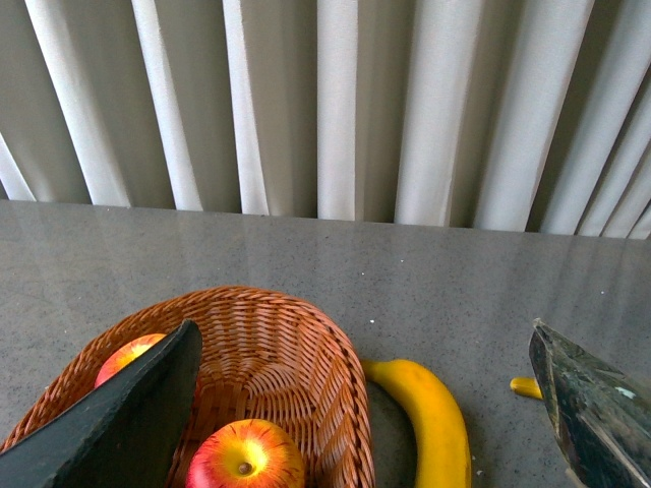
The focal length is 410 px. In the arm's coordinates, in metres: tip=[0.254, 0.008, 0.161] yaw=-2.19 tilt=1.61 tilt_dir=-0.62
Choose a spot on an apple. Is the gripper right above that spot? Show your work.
Apple: at (249, 452)
Where the gripper would land: below the image
Offset right in the image ≈ -0.050 m
Offset up in the image ≈ 0.081 m
Image right, in the arm's axes = (cos(yaw), sin(yaw)) = (cos(-2.19), sin(-2.19)) = (-0.580, -0.814)
Image up, in the arm's axes = (-sin(yaw), cos(yaw)) = (0.814, -0.580)
Move = offset right × image right + offset up × image up = -0.050 × (-0.580, -0.814) + 0.081 × (0.814, -0.580) = (0.095, -0.006) m
New position = tip + move = (0.254, 0.008) + (0.095, -0.006) = (0.349, 0.002) m
Distance to move = √(0.095² + (-0.006)²) = 0.095 m
Lined up (within 0.02 m)? 0.095 ≥ 0.02, so no
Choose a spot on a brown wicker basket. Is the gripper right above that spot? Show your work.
Brown wicker basket: at (279, 363)
Where the gripper would land: below the image
Offset right in the image ≈ -0.046 m
Offset up in the image ≈ 0.216 m
Image right, in the arm's axes = (cos(yaw), sin(yaw)) = (cos(-2.19), sin(-2.19)) = (-0.580, -0.814)
Image up, in the arm's axes = (-sin(yaw), cos(yaw)) = (0.814, -0.580)
Move = offset right × image right + offset up × image up = -0.046 × (-0.580, -0.814) + 0.216 × (0.814, -0.580) = (0.203, -0.088) m
New position = tip + move = (0.254, 0.008) + (0.203, -0.088) = (0.457, -0.080) m
Distance to move = √(0.203² + (-0.088)²) = 0.221 m
Lined up (within 0.02 m)? 0.221 ≥ 0.02, so no
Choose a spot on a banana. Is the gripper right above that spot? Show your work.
Banana: at (428, 402)
Where the gripper would land: below the image
Offset right in the image ≈ 0.083 m
Offset up in the image ≈ 0.155 m
Image right, in the arm's axes = (cos(yaw), sin(yaw)) = (cos(-2.19), sin(-2.19)) = (-0.580, -0.814)
Image up, in the arm's axes = (-sin(yaw), cos(yaw)) = (0.814, -0.580)
Move = offset right × image right + offset up × image up = 0.083 × (-0.580, -0.814) + 0.155 × (0.814, -0.580) = (0.078, -0.157) m
New position = tip + move = (0.254, 0.008) + (0.078, -0.157) = (0.332, -0.149) m
Distance to move = √(0.078² + (-0.157)²) = 0.175 m
Lined up (within 0.02 m)? 0.175 ≥ 0.02, so no
